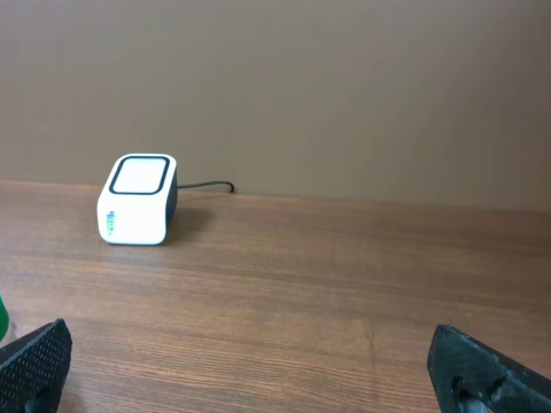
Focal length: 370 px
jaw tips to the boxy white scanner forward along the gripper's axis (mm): 366
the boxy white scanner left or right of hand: left
